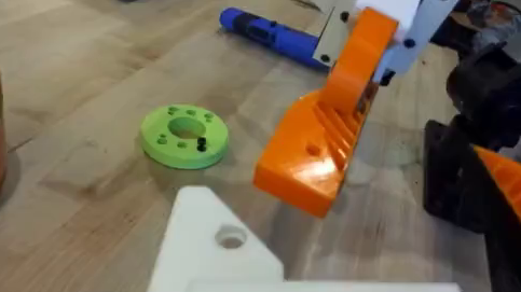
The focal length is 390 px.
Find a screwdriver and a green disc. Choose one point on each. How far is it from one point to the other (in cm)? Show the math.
Screwdriver: at (268, 36), depth ≈ 63.2 cm
Green disc: at (184, 136), depth ≈ 42.1 cm
Gap in the image plane ≈ 18.5 cm
Depth gap = 63.2 - 42.1 = 21.1 cm
Distance = √(gap in the image plane² + depth gap²) = √(18.5² + 21.1²) = 28.1 cm
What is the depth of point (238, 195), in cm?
38.0
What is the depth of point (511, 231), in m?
0.132
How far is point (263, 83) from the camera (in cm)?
56.3
